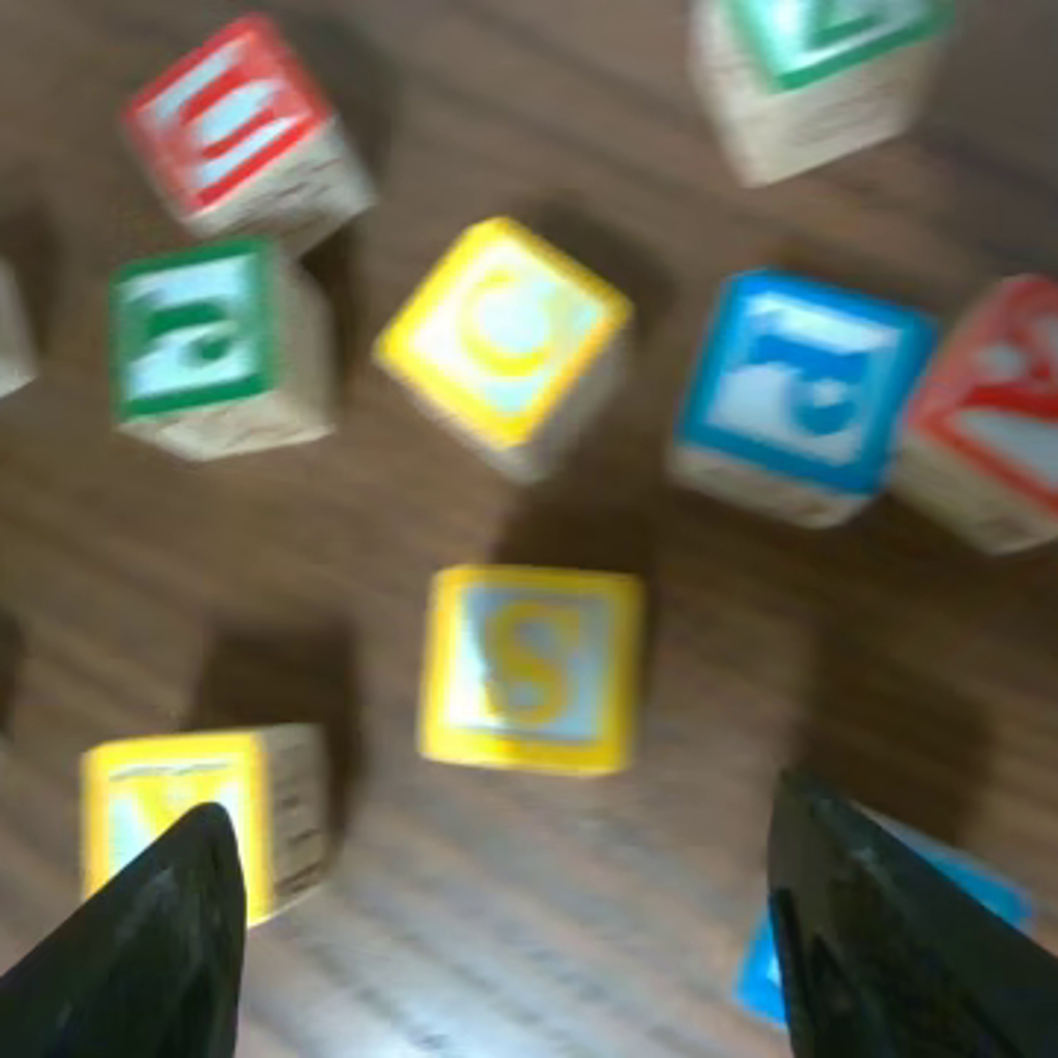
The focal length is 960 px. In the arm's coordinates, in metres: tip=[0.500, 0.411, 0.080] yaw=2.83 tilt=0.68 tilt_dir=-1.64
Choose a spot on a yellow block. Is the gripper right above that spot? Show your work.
Yellow block: pixel (154, 777)
Spot straight below the gripper: (559, 817)
Gap right in the image ≈ -0.062 m
Gap up in the image ≈ 0.007 m
Image right, in the arm's axes = (cos(yaw), sin(yaw)) = (cos(2.83), sin(2.83)) = (-0.952, 0.307)
Image up, in the arm's axes = (-sin(yaw), cos(yaw)) = (-0.307, -0.952)
Move = gap right * image right + gap up * image up = -0.062 * (-0.952, 0.307) + 0.007 * (-0.307, -0.952) = (0.057, -0.026) m
New position = tip + move = (0.500, 0.411) + (0.057, -0.026) = (0.557, 0.385) m
Distance to move = sqrt(0.057^2 + (-0.026)^2) = 0.063 m
Lined up (within 0.02 m)? 0.063 >= 0.02, so no
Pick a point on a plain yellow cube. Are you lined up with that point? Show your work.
Plain yellow cube: pixel (254, 768)
Spot straight below the gripper: (559, 817)
Gap right in the image ≈ -0.045 m
Gap up in the image ≈ 0.009 m
Image right, in the arm's axes = (cos(yaw), sin(yaw)) = (cos(2.83), sin(2.83)) = (-0.952, 0.307)
Image up, in the arm's axes = (-sin(yaw), cos(yaw)) = (-0.307, -0.952)
Move = gap right * image right + gap up * image up = -0.045 * (-0.952, 0.307) + 0.009 * (-0.307, -0.952) = (0.040, -0.022) m
New position = tip + move = (0.500, 0.411) + (0.040, -0.022) = (0.540, 0.389) m
Distance to move = sqrt(0.040^2 + (-0.022)^2) = 0.046 m
Lined up (within 0.02 m)? 0.046 >= 0.02, so no
